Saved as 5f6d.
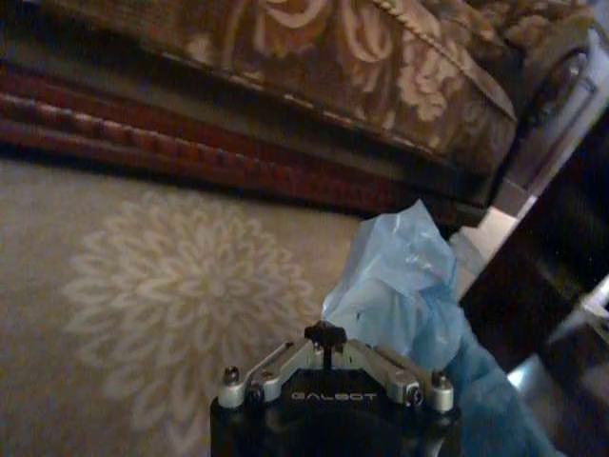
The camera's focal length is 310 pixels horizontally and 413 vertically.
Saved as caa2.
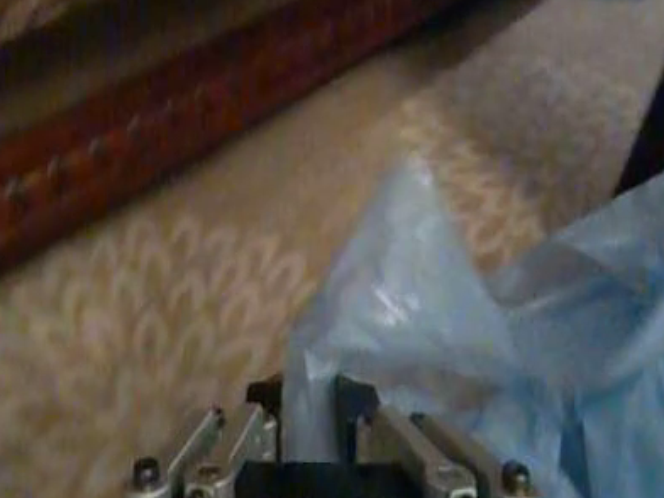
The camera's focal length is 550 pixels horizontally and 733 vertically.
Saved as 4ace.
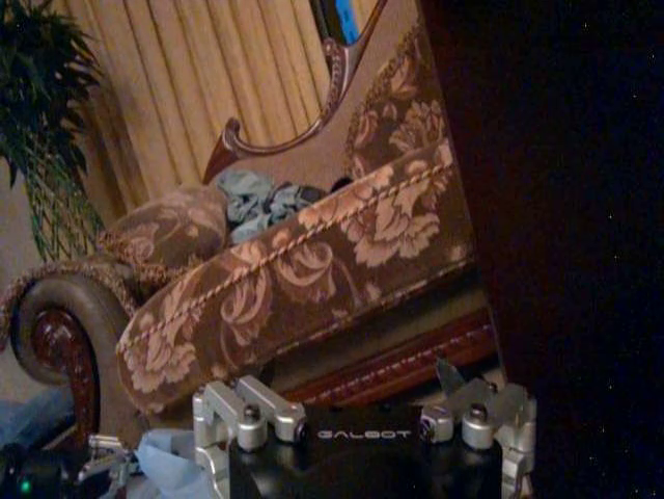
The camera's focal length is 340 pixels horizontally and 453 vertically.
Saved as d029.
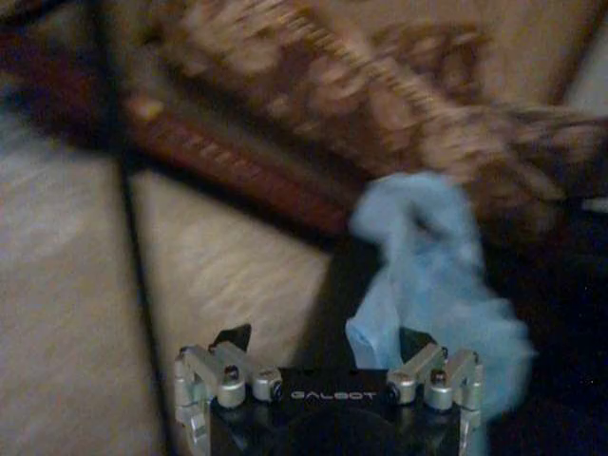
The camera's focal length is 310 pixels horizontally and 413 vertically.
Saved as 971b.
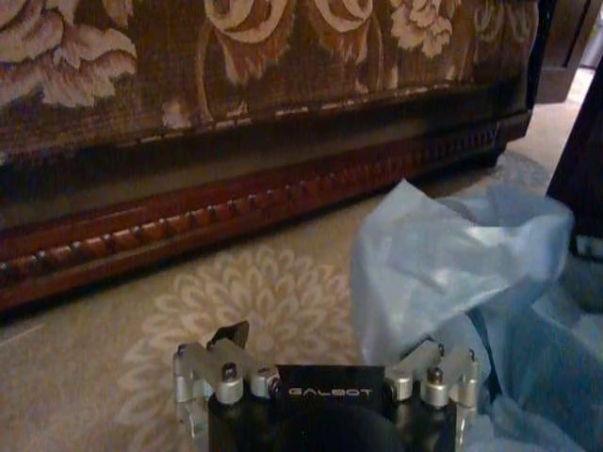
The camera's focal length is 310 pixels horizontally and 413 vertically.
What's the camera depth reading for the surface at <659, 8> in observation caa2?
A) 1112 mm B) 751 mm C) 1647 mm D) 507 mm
A) 1112 mm
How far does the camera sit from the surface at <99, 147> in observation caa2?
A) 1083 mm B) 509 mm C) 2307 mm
B) 509 mm
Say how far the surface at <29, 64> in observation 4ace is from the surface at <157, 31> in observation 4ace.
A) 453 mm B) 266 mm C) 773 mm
C) 773 mm
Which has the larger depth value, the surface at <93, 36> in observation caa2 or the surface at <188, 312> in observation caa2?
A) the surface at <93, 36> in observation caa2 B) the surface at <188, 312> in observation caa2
B) the surface at <188, 312> in observation caa2
